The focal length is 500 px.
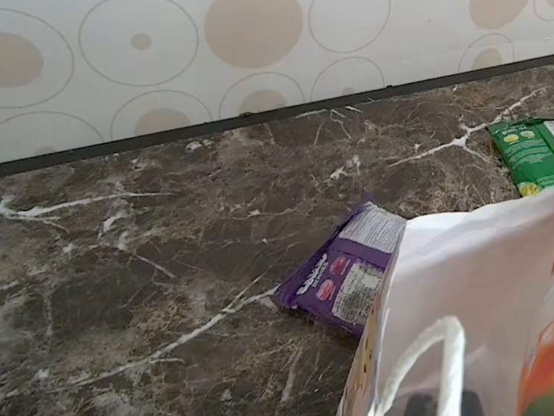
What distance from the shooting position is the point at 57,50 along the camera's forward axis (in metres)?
0.551

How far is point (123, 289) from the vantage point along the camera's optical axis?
0.519 metres

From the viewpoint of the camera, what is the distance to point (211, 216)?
55.5 cm

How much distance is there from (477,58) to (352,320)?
1.433 ft

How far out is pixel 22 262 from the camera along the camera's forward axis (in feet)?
1.777

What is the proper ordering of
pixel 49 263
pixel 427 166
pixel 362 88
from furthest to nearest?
pixel 362 88 → pixel 427 166 → pixel 49 263

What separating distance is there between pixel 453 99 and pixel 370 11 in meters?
0.157

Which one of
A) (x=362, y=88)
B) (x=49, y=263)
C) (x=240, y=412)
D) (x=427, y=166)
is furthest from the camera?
(x=362, y=88)

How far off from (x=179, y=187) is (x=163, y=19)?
15.9cm

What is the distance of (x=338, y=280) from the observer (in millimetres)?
471

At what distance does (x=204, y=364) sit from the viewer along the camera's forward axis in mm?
475

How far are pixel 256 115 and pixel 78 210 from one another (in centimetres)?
20.6

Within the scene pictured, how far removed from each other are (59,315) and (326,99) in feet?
1.160

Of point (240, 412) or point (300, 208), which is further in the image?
point (300, 208)

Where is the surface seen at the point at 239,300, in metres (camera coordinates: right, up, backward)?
(-0.025, -0.075, -0.502)

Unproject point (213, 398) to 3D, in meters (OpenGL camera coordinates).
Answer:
(-0.040, -0.137, -0.459)

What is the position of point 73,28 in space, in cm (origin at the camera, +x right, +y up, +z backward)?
(-17.9, 16.0, -53.6)

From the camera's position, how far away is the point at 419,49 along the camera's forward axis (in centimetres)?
65.2

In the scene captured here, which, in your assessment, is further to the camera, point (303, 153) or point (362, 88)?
point (362, 88)

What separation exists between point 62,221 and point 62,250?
0.031 m

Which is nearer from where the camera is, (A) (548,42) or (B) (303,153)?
(B) (303,153)

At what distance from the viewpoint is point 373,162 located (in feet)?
1.902

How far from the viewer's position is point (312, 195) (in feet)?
1.837
